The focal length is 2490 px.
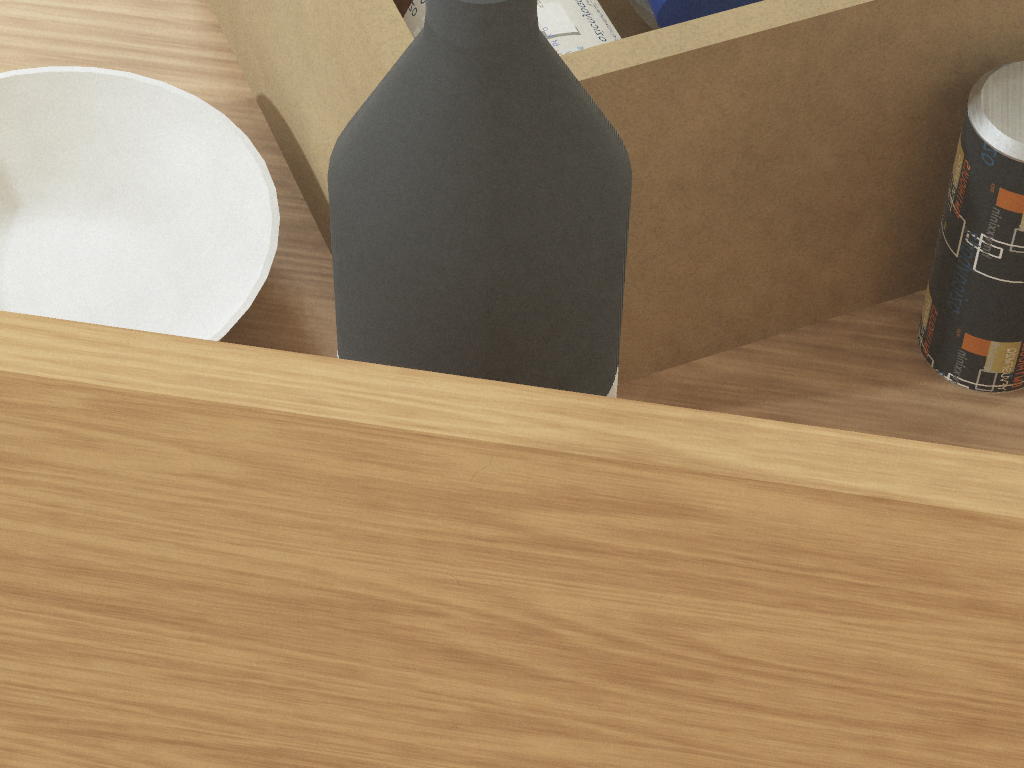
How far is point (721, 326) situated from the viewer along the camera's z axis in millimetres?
968

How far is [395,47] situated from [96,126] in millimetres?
225

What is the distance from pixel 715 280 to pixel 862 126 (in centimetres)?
8.3

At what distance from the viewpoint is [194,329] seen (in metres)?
0.967

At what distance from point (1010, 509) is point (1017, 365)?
339 millimetres

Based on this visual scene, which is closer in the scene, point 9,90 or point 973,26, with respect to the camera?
point 973,26

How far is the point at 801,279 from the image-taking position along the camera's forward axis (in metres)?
0.966

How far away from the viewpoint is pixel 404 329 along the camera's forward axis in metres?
0.711

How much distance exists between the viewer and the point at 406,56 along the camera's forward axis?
68.5 centimetres

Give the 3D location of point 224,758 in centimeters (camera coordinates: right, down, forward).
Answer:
(-9.0, 11.8, 78.1)

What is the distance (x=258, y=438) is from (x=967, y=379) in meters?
0.395

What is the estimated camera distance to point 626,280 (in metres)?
0.924

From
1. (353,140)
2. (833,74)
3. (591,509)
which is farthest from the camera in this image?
(833,74)

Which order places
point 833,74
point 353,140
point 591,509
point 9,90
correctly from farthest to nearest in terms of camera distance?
point 9,90, point 833,74, point 353,140, point 591,509

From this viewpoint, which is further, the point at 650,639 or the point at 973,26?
the point at 973,26

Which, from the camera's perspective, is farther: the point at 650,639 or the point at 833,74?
the point at 833,74

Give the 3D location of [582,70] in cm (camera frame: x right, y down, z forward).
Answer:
(2.4, -10.5, 83.6)

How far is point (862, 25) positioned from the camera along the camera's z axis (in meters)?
0.869

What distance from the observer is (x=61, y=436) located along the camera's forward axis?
0.664 meters

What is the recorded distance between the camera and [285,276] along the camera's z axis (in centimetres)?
100.3

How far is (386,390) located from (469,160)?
7.3 cm

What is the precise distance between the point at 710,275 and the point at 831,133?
7.4 centimetres

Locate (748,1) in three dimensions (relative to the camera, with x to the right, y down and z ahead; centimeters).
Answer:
(9.8, -15.9, 103.2)
